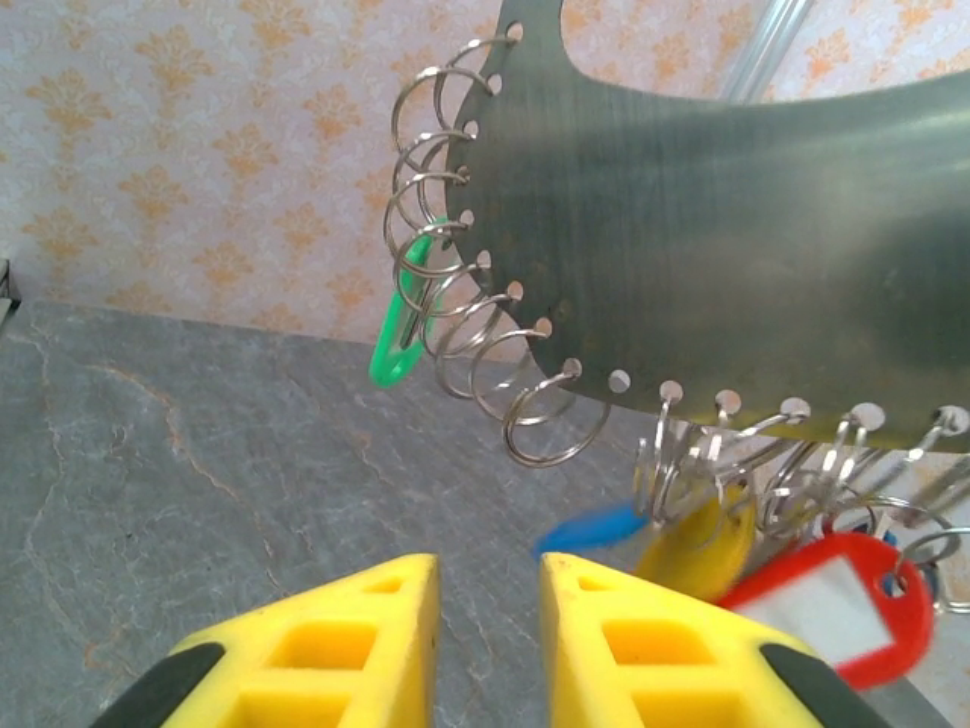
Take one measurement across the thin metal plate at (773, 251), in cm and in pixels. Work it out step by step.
True size: about 5.0 cm
Opposite edges: (684, 416), (739, 107)
Size in pixels = sqrt((739 - 684)^2 + (416 - 107)^2) = 314 px
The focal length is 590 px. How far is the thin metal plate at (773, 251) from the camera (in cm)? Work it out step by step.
Distance = focal length * true size / size in pixels = 590 * 5.0 / 314 = 9.4 cm
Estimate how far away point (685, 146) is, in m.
0.095
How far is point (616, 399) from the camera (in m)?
0.108
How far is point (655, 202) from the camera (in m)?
0.099
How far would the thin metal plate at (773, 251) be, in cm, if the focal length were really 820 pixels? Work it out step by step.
Distance = focal length * true size / size in pixels = 820 * 5.0 / 314 = 13.1 cm
